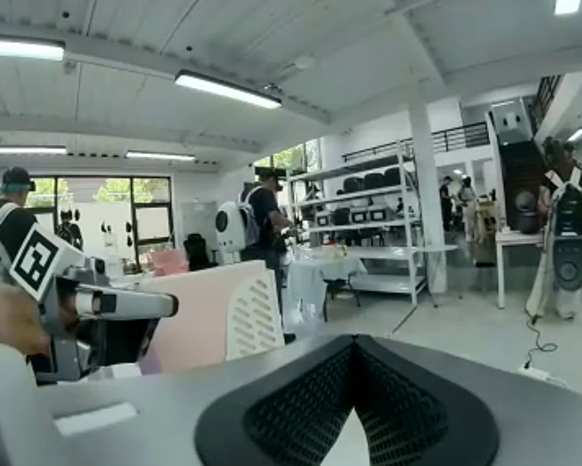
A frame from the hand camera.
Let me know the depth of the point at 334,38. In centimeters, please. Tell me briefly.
Seen from the camera, the point at 334,38 lies at a depth of 200.0 cm.
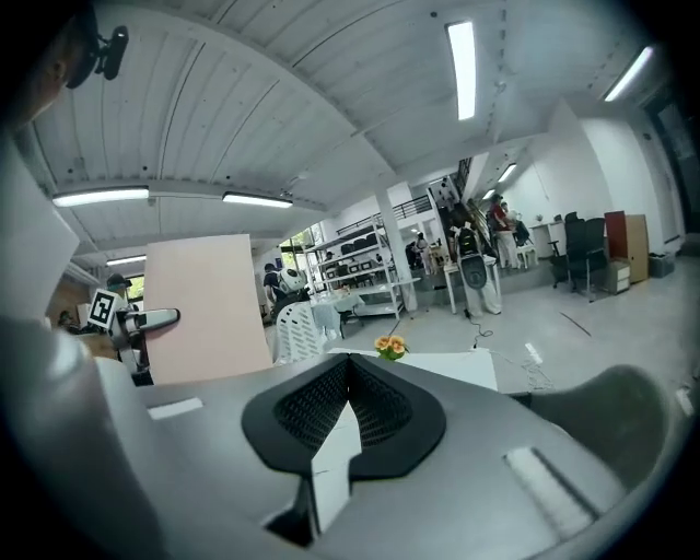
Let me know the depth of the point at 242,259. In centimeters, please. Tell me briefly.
Seen from the camera, the point at 242,259 lies at a depth of 32.8 cm.
